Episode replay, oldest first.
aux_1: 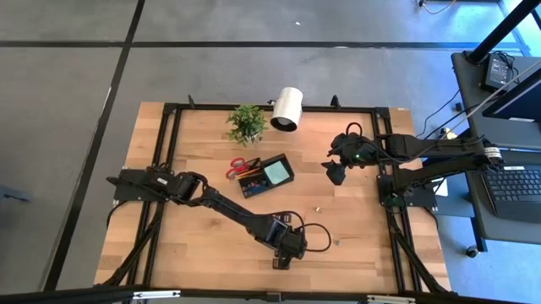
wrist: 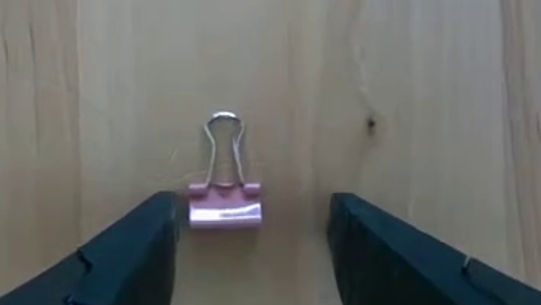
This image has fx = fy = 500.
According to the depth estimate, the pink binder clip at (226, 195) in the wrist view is 111 mm from the camera.
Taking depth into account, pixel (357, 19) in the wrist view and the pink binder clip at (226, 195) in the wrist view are 50 mm apart.
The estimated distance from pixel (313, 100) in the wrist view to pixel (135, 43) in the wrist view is 42 mm.
